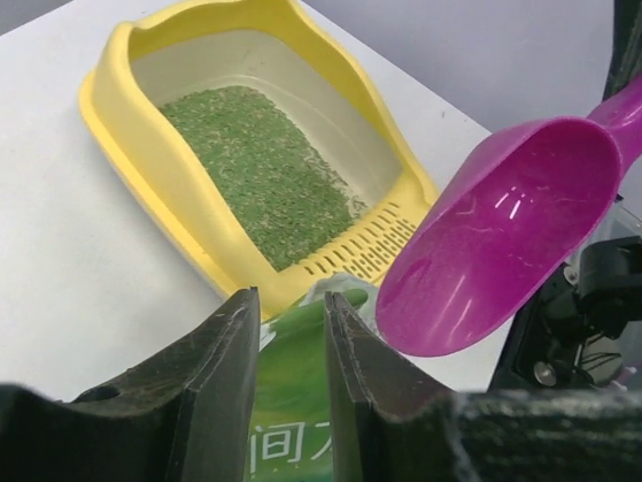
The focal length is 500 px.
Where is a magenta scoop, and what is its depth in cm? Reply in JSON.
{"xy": [523, 203], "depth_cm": 20.2}
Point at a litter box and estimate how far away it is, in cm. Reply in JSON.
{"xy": [239, 38], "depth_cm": 60.0}
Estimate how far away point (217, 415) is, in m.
0.08
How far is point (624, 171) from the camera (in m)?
0.20
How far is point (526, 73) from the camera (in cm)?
73.8
